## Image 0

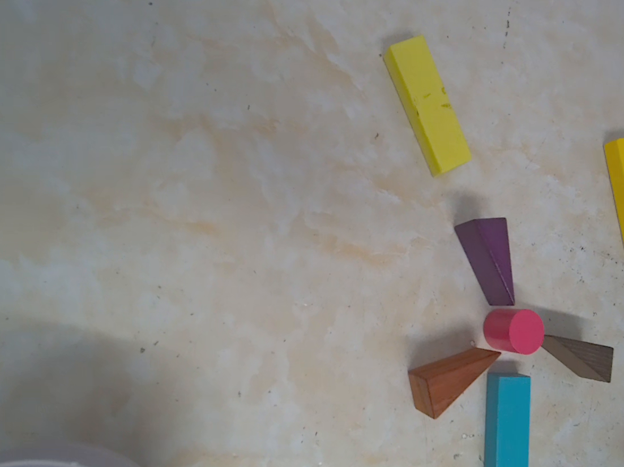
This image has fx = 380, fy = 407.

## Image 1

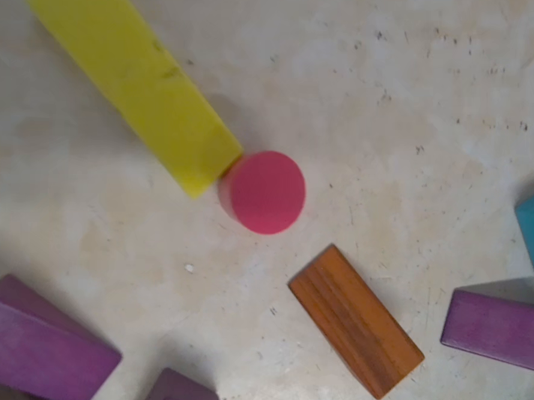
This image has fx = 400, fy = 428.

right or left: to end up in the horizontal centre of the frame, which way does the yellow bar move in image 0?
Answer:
left
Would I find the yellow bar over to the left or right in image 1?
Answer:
left
